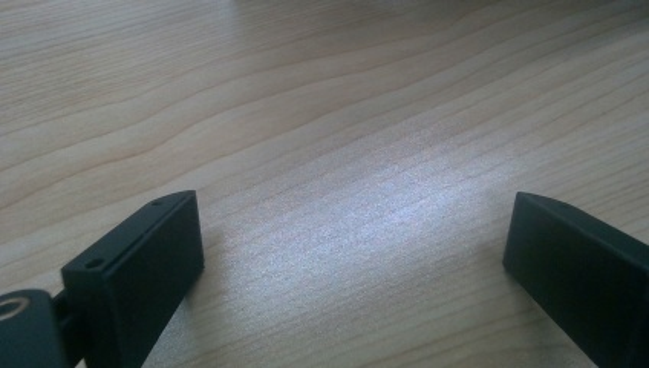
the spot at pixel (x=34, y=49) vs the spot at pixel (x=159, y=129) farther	the spot at pixel (x=34, y=49)
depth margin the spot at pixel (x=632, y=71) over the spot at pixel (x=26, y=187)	34 millimetres
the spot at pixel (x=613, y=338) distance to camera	64 millimetres
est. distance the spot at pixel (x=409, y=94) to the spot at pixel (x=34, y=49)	193 millimetres
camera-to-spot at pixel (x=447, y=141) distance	146 millimetres
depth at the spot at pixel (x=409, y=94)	159 millimetres
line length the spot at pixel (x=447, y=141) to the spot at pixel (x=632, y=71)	112 millimetres
